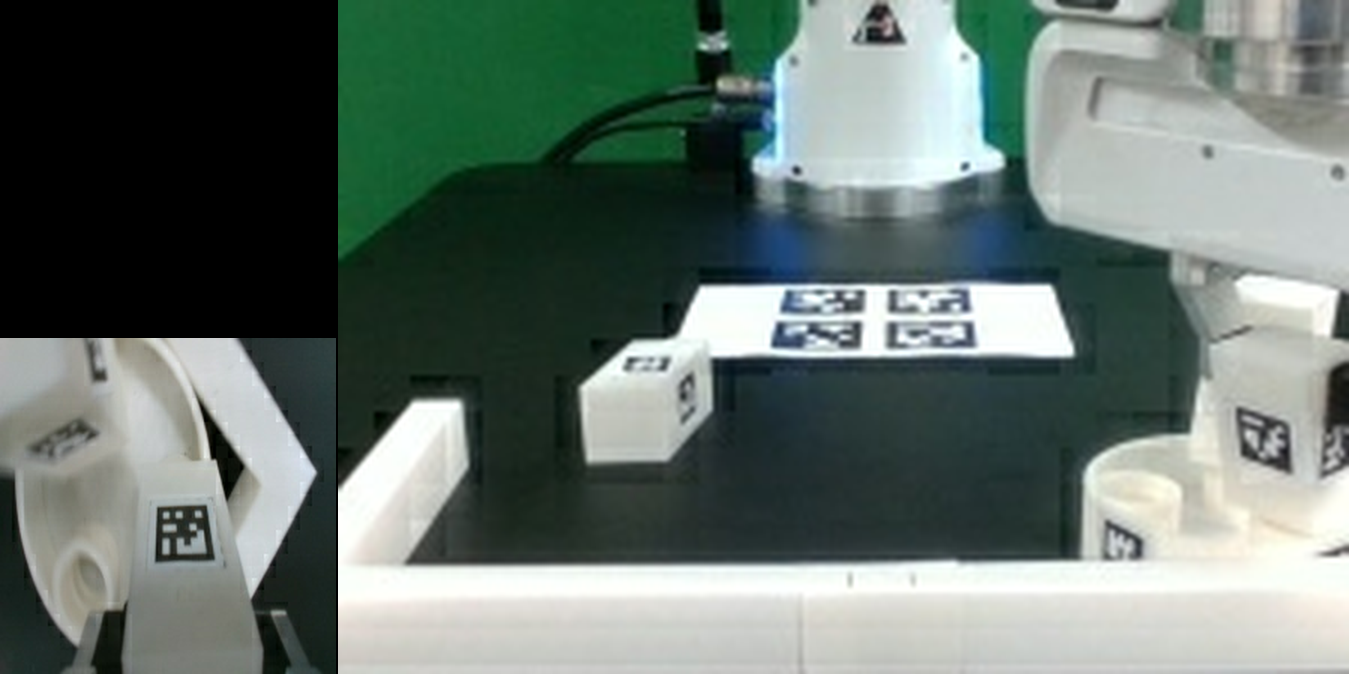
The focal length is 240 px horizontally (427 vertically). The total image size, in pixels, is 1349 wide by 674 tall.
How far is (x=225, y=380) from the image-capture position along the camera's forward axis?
0.113 m

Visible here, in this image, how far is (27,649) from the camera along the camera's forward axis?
17.0 cm

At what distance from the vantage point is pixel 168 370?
12.7 cm

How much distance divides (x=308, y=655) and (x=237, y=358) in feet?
0.443

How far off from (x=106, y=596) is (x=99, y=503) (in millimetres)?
33

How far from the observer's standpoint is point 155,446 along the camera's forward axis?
139mm

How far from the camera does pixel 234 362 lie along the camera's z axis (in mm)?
112

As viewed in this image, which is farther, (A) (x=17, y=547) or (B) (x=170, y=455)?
(A) (x=17, y=547)

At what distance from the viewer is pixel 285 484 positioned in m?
0.122

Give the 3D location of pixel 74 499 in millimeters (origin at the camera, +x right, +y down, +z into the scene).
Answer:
(-58, -1, 142)

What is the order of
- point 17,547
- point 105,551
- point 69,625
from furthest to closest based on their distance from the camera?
point 17,547 → point 105,551 → point 69,625

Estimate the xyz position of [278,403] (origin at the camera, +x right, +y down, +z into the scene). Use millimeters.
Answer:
(65, -34, 144)

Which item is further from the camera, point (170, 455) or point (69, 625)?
point (170, 455)

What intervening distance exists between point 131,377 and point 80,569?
7.3 cm

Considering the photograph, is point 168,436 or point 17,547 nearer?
point 168,436

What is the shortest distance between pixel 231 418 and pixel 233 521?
0.032 metres

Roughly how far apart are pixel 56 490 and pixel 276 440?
0.122 m

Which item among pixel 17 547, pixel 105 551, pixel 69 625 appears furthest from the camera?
pixel 17 547

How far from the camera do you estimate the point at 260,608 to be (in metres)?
0.166

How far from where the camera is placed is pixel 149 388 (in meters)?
0.133

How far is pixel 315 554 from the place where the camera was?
6.27 inches

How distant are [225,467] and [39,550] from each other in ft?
0.359

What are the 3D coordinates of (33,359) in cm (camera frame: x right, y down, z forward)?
(-3.5, -2.1, 6.1)
